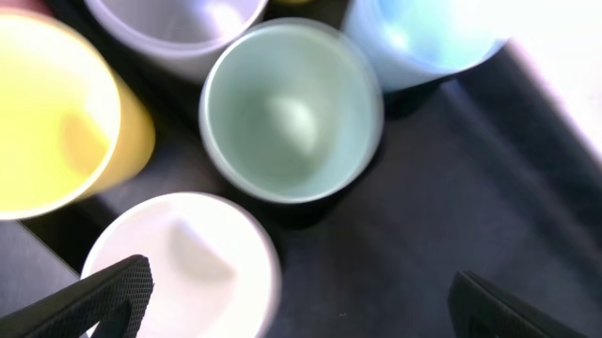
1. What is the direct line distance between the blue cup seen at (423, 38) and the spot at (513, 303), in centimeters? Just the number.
13.2
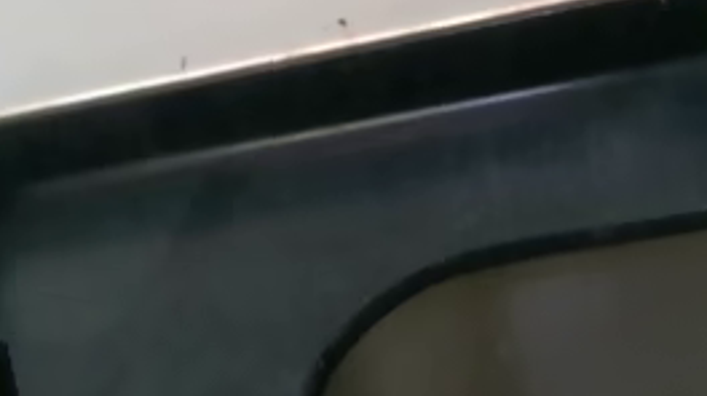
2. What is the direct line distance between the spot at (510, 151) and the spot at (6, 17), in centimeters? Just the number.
31.7
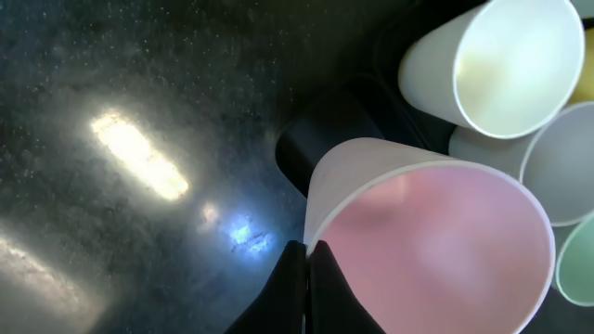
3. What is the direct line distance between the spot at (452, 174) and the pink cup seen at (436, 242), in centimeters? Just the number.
3.2
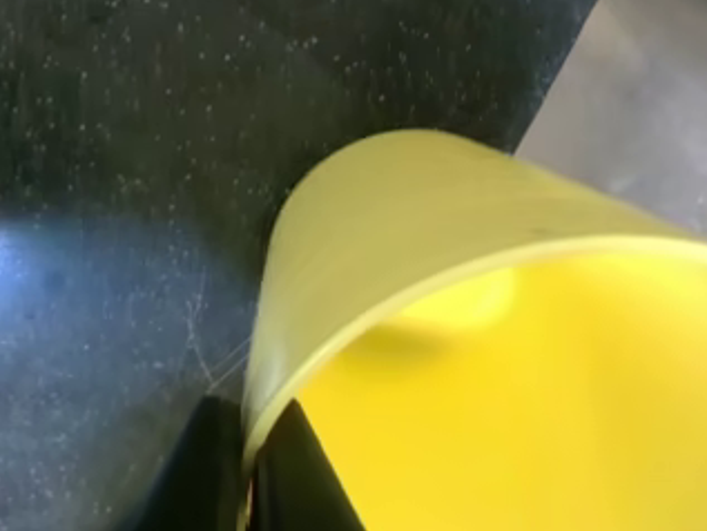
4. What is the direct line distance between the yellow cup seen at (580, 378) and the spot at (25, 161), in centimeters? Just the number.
11.0
